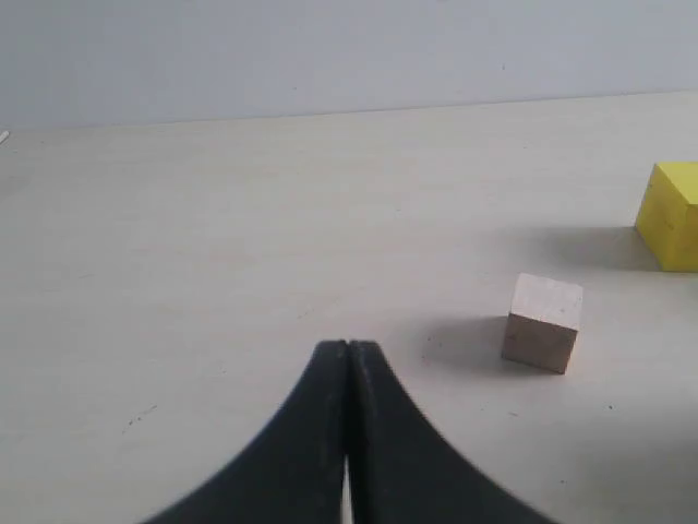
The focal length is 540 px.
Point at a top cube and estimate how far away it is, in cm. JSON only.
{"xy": [668, 217], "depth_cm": 39.4}
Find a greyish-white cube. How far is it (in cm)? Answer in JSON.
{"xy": [546, 305], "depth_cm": 31.8}
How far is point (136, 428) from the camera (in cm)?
30.7
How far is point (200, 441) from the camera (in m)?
0.298
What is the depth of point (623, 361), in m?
0.332
